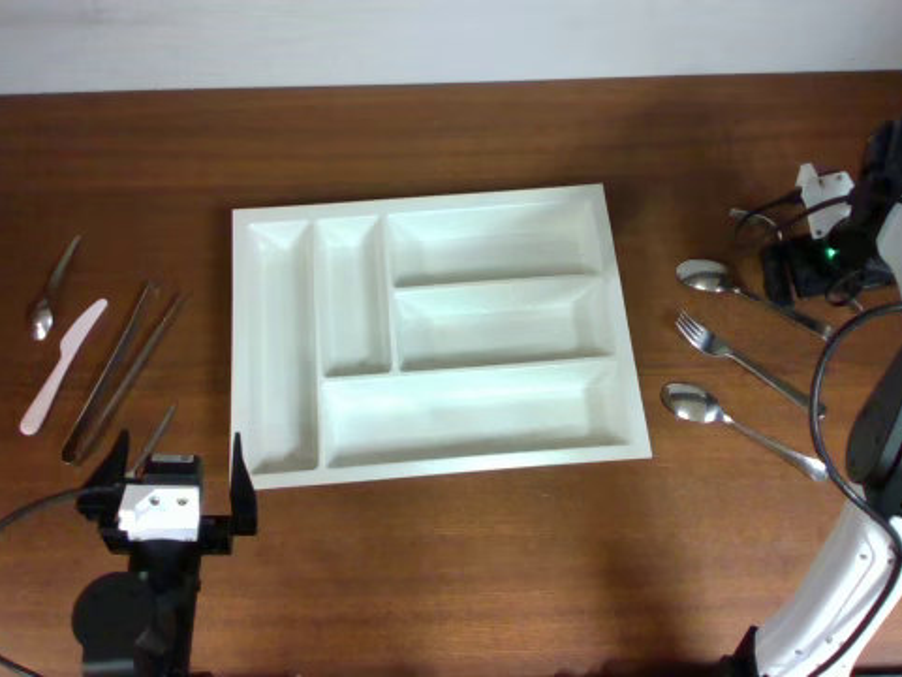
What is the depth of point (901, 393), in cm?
54.2
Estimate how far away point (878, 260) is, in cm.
77.7
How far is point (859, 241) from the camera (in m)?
0.774
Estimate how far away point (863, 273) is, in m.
0.819
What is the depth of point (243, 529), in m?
0.756
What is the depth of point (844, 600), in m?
0.614
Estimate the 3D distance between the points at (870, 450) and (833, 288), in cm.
34.5
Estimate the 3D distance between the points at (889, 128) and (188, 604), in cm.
74.1
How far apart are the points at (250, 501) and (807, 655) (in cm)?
45.4
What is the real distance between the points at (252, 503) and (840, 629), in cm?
46.6
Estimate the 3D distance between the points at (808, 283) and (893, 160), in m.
0.150
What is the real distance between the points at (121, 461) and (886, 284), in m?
0.758
